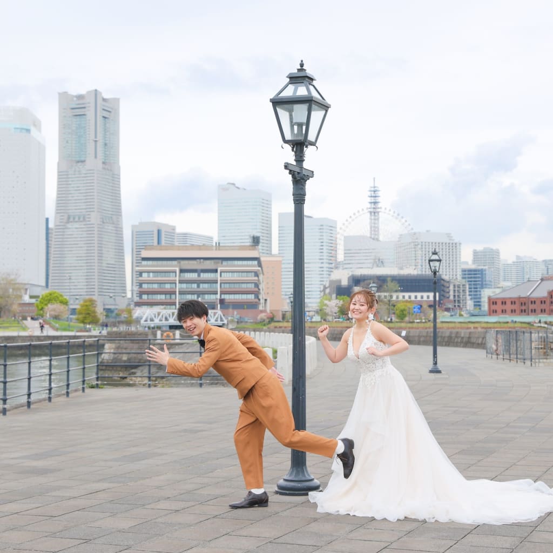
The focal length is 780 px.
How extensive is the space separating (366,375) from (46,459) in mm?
4466

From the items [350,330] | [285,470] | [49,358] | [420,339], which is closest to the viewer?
[350,330]

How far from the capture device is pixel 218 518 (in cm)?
611

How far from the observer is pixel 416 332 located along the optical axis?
186 ft

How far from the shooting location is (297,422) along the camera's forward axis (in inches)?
274

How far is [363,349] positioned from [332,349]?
36cm

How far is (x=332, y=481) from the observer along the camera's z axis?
21.5 ft

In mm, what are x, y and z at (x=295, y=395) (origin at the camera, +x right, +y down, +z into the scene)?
(174, 1079, 7070)

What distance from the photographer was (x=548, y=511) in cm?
611

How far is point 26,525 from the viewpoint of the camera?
19.6ft

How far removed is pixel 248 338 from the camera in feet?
21.9

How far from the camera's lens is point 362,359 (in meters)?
6.71

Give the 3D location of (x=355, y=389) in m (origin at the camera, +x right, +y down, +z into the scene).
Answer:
(1.89, 2.72, 18.73)

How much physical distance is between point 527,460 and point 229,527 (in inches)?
168

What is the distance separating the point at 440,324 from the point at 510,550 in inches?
2496

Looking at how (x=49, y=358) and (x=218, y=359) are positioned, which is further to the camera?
(x=49, y=358)

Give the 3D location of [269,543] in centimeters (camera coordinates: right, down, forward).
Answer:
(-5, 182, 530)

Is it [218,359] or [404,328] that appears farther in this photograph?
[404,328]

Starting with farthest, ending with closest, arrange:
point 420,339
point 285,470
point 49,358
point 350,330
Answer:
point 420,339 → point 49,358 → point 285,470 → point 350,330

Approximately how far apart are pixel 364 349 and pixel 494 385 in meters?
13.9

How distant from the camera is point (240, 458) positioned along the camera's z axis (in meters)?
6.47

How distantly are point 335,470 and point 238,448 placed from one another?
84 cm

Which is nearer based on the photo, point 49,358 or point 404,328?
point 49,358
